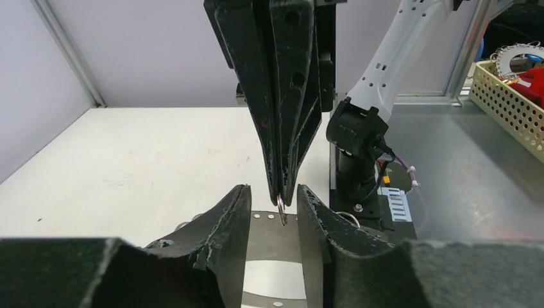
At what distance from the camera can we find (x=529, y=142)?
52.0cm

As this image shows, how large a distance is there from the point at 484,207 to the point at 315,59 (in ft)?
1.437

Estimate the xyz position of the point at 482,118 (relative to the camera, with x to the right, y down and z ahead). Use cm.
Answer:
(46.3, -8.5, 61.3)

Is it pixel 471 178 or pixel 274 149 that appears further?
pixel 471 178

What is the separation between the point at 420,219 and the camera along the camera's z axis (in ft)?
1.444

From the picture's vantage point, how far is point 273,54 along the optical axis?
158 mm

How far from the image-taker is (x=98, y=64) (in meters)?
0.798

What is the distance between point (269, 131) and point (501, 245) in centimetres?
14.2

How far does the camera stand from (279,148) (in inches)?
6.77

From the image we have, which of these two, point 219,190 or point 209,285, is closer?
point 209,285

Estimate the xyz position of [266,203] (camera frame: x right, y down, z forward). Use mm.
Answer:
(-15, 81, 483)

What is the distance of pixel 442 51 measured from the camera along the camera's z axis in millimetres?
617

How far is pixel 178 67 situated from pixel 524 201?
0.811 m

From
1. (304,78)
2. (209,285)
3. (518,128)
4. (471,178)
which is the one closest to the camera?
(209,285)

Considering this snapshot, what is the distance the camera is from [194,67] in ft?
2.498

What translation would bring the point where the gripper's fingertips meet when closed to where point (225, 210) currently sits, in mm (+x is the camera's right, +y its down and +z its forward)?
(-17, 1, -47)

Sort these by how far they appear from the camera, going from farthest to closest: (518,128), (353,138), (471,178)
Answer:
(518,128)
(471,178)
(353,138)

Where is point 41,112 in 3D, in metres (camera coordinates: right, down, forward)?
(-0.600, -0.113, 0.704)

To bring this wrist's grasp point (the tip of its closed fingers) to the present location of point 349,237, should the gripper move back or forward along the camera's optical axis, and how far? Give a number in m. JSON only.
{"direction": "back", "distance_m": 0.071}

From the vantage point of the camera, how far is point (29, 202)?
0.539 m

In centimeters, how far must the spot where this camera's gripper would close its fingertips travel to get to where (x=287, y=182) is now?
2.9

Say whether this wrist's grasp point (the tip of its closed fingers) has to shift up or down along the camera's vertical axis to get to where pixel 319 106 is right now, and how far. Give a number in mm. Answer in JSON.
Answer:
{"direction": "up", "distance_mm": 55}

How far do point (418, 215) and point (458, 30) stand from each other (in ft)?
1.369

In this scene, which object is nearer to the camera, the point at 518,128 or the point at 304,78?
the point at 304,78

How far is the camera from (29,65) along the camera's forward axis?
2.203 ft

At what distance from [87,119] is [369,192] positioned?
0.770 metres

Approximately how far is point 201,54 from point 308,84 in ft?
2.065
